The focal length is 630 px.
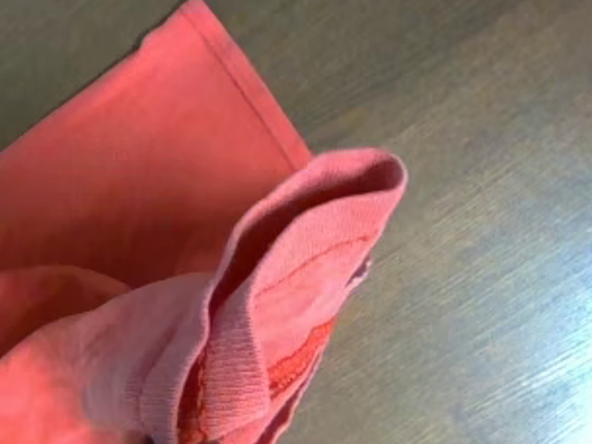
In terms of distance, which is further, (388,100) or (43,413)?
(388,100)

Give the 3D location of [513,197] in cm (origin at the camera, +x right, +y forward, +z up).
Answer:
(12.6, 40.5, 1.4)

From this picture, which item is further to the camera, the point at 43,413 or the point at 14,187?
the point at 14,187

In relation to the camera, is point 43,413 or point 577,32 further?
point 577,32

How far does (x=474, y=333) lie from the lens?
0.404 m

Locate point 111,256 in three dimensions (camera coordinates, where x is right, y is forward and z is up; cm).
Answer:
(-12.3, 40.7, -2.3)

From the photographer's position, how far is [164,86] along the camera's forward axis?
41.1 cm

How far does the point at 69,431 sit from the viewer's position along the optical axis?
0.370m

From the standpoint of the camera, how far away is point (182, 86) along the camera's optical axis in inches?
16.19

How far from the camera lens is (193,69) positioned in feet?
1.350

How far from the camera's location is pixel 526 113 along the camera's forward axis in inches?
16.00

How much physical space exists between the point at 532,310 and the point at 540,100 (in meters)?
0.124

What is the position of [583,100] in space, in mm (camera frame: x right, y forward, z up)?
(164, 406, 71)

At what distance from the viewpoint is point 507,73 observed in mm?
407

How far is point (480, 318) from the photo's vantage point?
404 millimetres

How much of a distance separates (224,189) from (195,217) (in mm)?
26

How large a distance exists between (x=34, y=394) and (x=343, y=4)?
310 millimetres

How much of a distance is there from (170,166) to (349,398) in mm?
186

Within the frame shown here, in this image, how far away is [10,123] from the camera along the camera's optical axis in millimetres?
415

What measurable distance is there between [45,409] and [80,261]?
9.9cm

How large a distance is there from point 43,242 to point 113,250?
5.0cm
